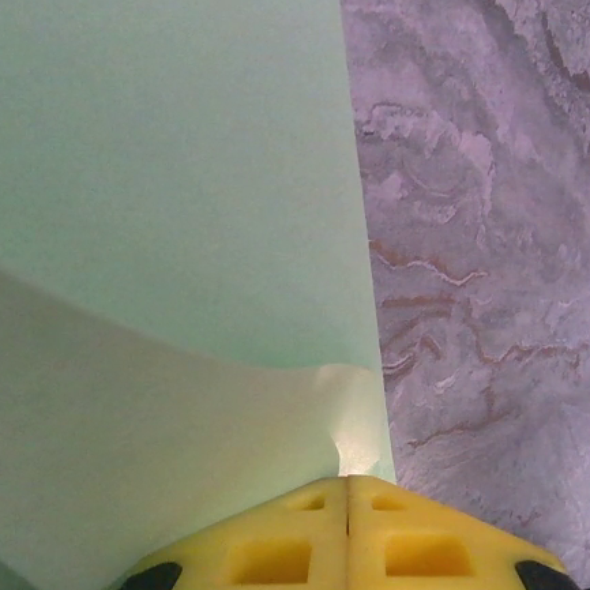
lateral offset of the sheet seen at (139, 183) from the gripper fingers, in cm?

2.3 cm left or so.

